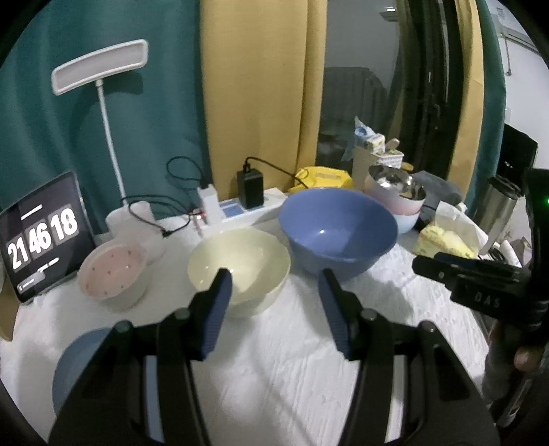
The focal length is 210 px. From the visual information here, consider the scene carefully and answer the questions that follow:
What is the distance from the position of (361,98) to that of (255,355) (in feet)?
3.704

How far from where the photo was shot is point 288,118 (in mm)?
366

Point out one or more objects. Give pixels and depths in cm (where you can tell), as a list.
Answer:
- blue plate [82,364]
- cream bowl [240,264]: 29.4 cm
- large blue bowl [338,230]: 34.6 cm
- clock tablet [41,237]
- pink bowl [113,271]: 26.4 cm
- white desk lamp [103,65]

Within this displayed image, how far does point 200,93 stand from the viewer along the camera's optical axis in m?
0.318

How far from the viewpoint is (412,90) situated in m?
0.750

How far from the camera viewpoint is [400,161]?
42.6 cm

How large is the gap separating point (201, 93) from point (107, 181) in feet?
0.783

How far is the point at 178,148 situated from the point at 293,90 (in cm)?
23.9

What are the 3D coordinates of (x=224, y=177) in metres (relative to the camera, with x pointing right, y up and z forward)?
(-0.094, 0.085, 0.400)

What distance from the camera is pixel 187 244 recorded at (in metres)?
0.349

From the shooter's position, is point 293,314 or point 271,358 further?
point 293,314

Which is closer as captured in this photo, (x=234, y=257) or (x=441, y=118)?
(x=234, y=257)

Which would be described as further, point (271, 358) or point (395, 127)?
point (395, 127)

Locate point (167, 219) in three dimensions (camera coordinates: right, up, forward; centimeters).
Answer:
(-21.8, 0.5, 39.6)

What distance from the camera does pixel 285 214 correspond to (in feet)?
0.939

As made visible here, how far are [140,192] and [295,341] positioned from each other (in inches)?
13.97

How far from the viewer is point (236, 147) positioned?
0.367 m

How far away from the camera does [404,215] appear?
0.296 m
